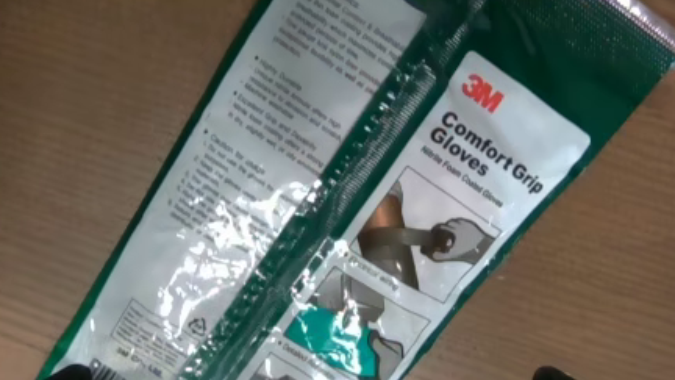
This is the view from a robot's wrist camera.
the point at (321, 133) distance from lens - 201 millimetres
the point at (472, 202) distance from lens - 204 millimetres
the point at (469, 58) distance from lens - 195 millimetres
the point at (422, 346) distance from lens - 224 millimetres
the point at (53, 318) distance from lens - 221 millimetres
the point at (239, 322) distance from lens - 219 millimetres
